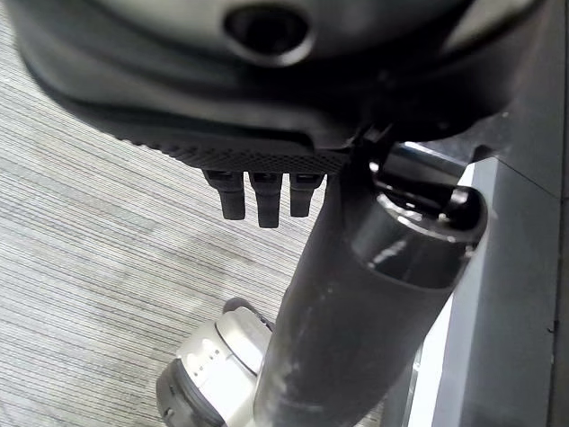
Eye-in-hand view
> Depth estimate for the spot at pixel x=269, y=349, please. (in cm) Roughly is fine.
The spot at pixel x=269, y=349 sits about 10 cm away.
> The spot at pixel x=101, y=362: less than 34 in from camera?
yes
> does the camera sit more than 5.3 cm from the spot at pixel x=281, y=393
yes
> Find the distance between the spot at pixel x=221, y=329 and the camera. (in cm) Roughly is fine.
Close to 23 cm.
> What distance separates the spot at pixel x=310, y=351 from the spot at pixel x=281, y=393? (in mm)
That's roughly 28 mm.
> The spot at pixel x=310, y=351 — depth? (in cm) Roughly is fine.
I'd say 8 cm.
